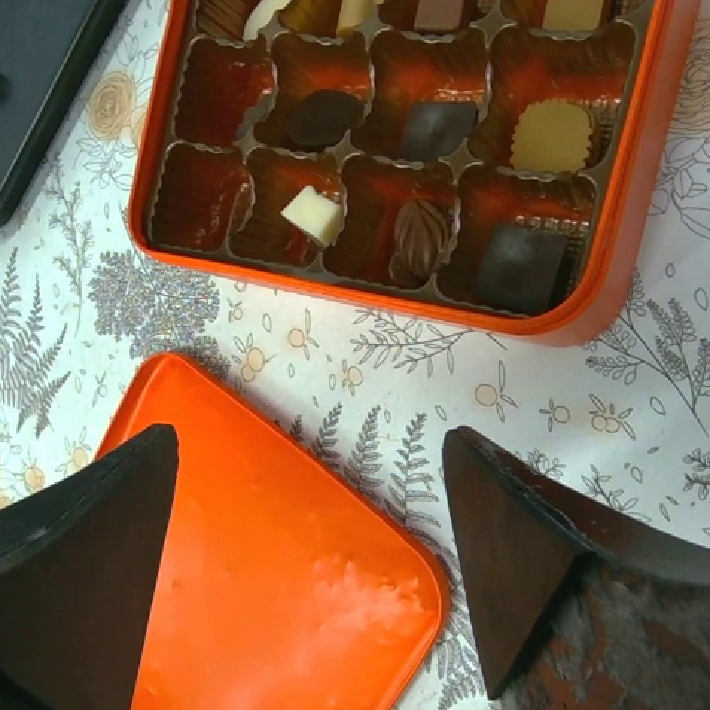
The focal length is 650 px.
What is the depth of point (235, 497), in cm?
29.6
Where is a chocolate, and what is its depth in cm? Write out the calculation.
Location: (326, 115)
Endpoints: (298, 144), (348, 93)
Size in pixels = sqrt((348 - 298)**2 + (144 - 93)**2) = 71 px
Real size ~ 2.8 cm
Depth = focal length * real size / size in pixels = 650 * 2.8 / 71 = 25.6 cm
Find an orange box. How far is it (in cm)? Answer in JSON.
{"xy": [221, 170], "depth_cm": 27.4}
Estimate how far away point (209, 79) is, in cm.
27.1
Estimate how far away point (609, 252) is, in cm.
17.2
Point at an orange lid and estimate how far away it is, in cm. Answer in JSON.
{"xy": [299, 597], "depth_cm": 27.5}
